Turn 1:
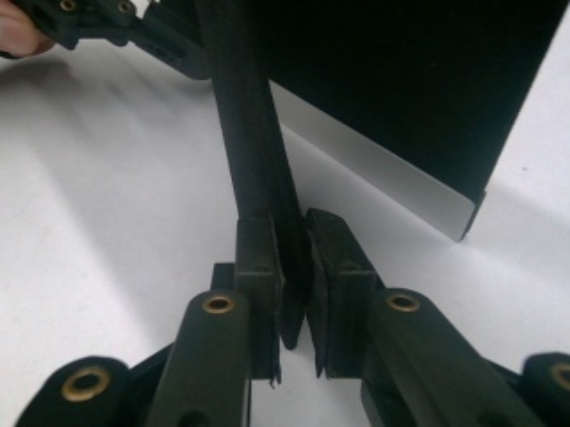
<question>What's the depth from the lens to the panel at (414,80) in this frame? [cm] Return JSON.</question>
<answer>{"estimate_cm": 12.4}</answer>
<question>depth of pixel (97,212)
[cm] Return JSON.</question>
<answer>{"estimate_cm": 16.6}</answer>
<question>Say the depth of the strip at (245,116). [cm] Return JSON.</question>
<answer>{"estimate_cm": 9.7}</answer>
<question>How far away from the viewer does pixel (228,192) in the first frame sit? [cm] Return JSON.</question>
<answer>{"estimate_cm": 16.8}</answer>
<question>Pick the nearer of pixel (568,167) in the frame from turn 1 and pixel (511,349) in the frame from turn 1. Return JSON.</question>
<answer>{"estimate": "pixel (511,349) in the frame from turn 1"}</answer>
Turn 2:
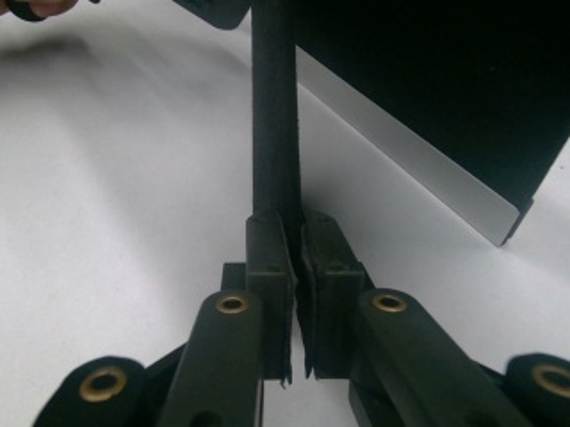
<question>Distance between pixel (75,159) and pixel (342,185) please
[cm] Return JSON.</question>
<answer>{"estimate_cm": 12.8}</answer>
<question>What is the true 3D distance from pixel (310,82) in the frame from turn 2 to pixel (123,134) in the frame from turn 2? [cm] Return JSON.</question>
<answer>{"estimate_cm": 9.9}</answer>
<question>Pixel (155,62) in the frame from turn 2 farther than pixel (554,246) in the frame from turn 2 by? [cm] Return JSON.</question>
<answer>{"estimate_cm": 7.9}</answer>
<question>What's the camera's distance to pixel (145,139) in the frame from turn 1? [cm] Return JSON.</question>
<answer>{"estimate_cm": 19.2}</answer>
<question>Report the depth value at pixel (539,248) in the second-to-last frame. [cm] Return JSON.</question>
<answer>{"estimate_cm": 14.5}</answer>
